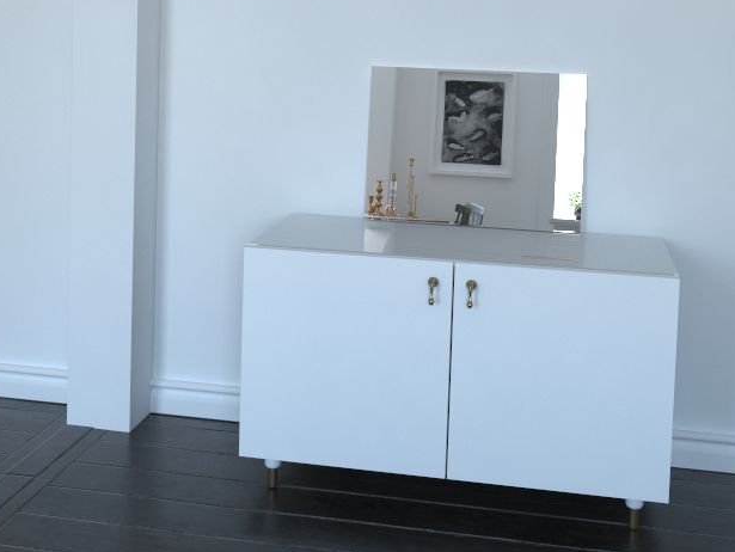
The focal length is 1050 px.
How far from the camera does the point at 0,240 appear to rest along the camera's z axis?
3.80 meters

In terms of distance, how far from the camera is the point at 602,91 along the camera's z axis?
3296mm

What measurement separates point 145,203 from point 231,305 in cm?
46

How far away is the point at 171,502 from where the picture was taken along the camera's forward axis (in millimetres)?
3164

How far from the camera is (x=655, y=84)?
326 cm

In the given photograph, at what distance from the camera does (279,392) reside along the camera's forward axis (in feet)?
10.2

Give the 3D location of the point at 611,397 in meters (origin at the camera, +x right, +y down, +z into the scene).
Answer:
(0.66, 0.32, 2.94)

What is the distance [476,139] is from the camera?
3378mm

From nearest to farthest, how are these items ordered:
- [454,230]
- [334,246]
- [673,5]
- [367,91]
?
[673,5]
[367,91]
[334,246]
[454,230]

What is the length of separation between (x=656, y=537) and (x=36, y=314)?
2195 mm

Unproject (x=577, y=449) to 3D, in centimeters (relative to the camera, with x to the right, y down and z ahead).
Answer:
(57, 46, 299)

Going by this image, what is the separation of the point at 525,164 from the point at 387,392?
0.86m

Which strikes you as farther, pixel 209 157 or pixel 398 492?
pixel 209 157

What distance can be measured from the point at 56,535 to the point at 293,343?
0.79 m

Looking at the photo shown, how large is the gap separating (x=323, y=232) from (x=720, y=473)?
14.1ft

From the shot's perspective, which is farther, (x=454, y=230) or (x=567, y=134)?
(x=454, y=230)

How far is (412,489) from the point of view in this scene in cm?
330

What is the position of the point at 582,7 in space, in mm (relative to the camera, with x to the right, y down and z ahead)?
(684, -842, 3246)

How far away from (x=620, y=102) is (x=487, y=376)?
3.25ft

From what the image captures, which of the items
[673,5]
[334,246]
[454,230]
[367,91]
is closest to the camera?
[673,5]

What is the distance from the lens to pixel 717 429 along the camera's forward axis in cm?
348

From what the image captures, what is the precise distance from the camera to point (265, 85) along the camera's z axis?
11.5ft
